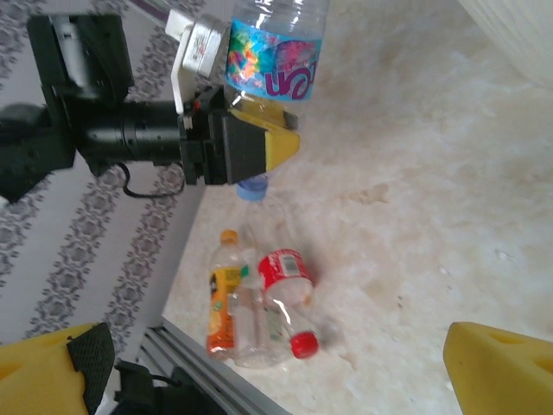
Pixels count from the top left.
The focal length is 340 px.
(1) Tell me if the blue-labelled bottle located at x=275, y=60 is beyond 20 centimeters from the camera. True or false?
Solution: True
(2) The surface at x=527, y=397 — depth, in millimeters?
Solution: 65 millimeters
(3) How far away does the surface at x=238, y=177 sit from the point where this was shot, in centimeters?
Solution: 28.6 centimeters
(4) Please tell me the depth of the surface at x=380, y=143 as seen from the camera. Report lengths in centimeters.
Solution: 43.6 centimeters
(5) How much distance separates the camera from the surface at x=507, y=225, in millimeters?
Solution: 289 millimeters
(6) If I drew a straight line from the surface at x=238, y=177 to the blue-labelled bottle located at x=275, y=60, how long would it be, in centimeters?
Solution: 9.5 centimeters
